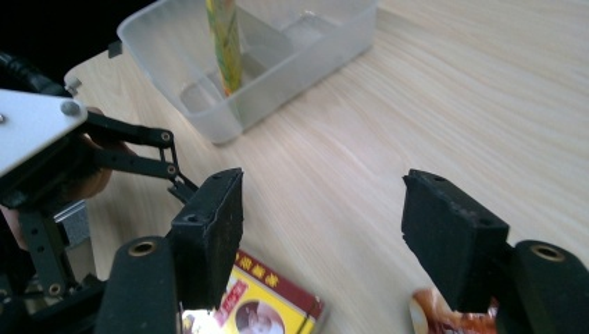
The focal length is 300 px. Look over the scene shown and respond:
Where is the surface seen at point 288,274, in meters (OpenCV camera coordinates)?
(-0.004, 0.075, 0.209)

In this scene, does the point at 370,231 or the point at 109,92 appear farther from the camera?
the point at 109,92

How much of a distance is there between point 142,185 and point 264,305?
187 mm

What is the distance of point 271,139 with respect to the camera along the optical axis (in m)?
0.288

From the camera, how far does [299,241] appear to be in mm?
222

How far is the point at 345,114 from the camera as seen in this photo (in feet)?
0.937

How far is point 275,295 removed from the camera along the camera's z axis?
17.9 centimetres

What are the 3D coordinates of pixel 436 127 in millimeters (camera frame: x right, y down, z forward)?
(120, -33, 253)

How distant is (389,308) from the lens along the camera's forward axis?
0.599 ft

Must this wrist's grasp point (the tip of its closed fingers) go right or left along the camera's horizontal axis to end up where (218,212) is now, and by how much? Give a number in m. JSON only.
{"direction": "left", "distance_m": 0.028}

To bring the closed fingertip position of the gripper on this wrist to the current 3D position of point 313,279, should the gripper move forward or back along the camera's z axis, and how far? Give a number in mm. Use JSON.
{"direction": "forward", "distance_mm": 91}

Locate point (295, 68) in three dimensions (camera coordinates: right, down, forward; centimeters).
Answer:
(0.1, -9.1, 28.0)

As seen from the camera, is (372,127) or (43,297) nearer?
(43,297)

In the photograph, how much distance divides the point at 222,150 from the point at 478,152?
0.221m

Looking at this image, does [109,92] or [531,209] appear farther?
[109,92]

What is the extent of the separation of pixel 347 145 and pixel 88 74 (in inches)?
16.78

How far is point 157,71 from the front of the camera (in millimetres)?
331

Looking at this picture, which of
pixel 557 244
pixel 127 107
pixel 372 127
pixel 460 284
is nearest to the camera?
pixel 460 284

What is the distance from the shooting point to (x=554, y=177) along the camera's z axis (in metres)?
0.207

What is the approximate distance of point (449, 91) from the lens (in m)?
0.274

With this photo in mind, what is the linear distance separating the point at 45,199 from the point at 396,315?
21.4cm

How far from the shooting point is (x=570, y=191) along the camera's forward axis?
199mm

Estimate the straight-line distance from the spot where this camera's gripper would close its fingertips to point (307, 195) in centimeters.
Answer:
13.2

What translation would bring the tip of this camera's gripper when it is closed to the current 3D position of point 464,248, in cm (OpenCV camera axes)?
(3.1, 1.3, -4.2)

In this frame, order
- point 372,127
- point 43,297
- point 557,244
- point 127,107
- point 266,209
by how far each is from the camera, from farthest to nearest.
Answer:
point 127,107
point 372,127
point 266,209
point 557,244
point 43,297

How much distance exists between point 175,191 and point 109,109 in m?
0.263

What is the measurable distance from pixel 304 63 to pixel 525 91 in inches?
7.56
